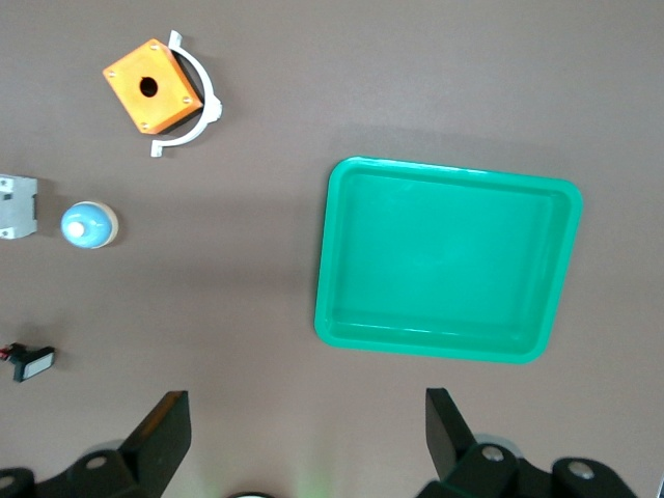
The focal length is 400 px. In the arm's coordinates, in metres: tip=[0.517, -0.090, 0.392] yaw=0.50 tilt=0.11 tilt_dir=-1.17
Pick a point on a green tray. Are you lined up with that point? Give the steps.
Green tray: at (327, 258)
Going straight down, the gripper lands at: (326, 232)
Error right in the picture ≈ 0.001 m
Error up in the picture ≈ -0.036 m
Picture right, in the arm's axes = (cos(yaw), sin(yaw)) = (cos(0.50), sin(0.50)) = (0.878, 0.479)
Picture up, in the arm's axes = (-sin(yaw), cos(yaw)) = (-0.479, 0.878)
Move = error right · picture right + error up · picture up = 0.001 · (0.878, 0.479) + (-0.036) · (-0.479, 0.878) = (0.018, -0.031) m
Goal = tip + move = (0.517, -0.090) + (0.018, -0.031) = (0.535, -0.121) m
Length of the move = √(0.018² + (-0.031)²) = 0.036 m
Lined up (within 0.02 m)? 0.036 ≥ 0.02, so no
